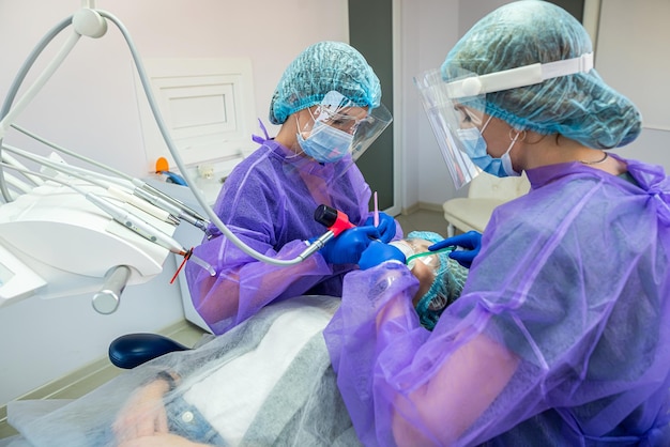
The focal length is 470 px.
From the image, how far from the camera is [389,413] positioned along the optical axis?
0.74 m

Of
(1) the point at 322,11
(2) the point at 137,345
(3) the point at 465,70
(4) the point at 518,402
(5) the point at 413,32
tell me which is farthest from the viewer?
(5) the point at 413,32

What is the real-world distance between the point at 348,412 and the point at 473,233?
0.55 meters

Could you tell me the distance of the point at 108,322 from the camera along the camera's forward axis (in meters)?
2.10

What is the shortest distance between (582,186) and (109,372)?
82.0 inches

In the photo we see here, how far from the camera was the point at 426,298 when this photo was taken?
1.07 m

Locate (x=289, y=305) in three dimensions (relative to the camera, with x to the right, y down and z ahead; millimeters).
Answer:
(-104, 188, 1085)

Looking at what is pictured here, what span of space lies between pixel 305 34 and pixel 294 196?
6.16ft

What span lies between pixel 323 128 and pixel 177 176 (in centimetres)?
114

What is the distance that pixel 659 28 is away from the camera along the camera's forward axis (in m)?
2.46

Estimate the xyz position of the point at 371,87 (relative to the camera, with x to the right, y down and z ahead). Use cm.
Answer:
(9, -34, 119)

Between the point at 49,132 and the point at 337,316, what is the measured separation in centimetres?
155

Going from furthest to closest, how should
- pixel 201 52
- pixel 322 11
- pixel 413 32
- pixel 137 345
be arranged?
pixel 413 32 > pixel 322 11 > pixel 201 52 > pixel 137 345

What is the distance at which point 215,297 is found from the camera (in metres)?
1.11

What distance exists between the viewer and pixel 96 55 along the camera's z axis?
1.90 metres

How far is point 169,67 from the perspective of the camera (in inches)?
83.0

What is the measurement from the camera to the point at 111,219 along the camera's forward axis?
723 mm

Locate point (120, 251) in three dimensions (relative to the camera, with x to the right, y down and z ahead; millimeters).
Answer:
(-321, 42, 708)

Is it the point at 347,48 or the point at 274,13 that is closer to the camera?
the point at 347,48

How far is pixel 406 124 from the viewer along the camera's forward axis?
3.80 meters

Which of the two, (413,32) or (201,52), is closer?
(201,52)

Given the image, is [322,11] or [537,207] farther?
[322,11]

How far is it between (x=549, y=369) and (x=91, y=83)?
1.95 m
